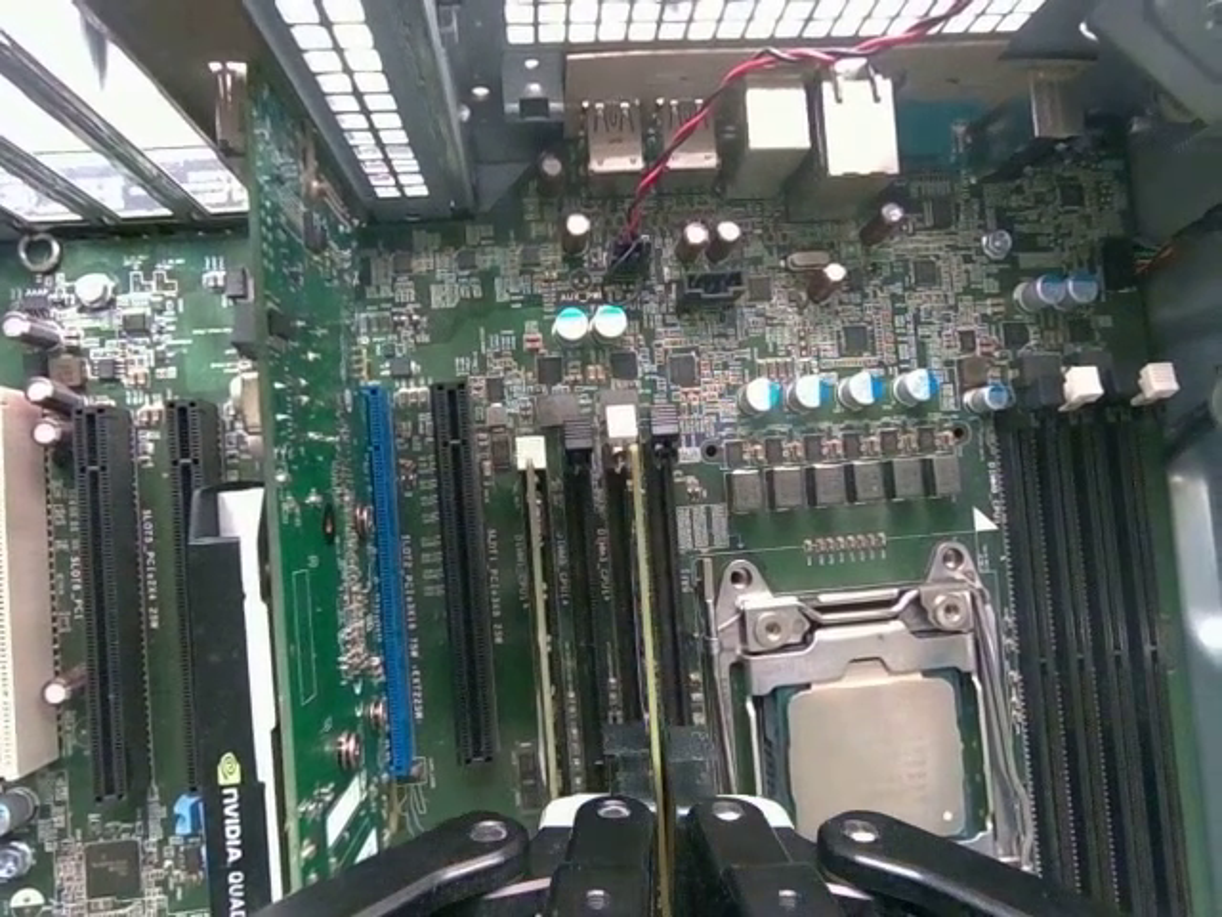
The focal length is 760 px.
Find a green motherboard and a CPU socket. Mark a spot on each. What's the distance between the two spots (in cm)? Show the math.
Green motherboard: at (841, 325), depth ≈ 19.6 cm
CPU socket: at (869, 734), depth ≈ 18.4 cm
Offset across the image ≈ 10.2 cm
Depth offset = 19.6 − 18.4 = 1.2 cm
Straight-line distance = √(offset across the image² + depth offset²) = √(10.2² + 1.2²) = 10.3 cm
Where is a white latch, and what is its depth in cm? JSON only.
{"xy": [621, 423], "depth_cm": 17.2}
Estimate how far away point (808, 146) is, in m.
0.170
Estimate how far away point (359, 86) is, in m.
0.129
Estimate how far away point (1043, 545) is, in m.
0.197
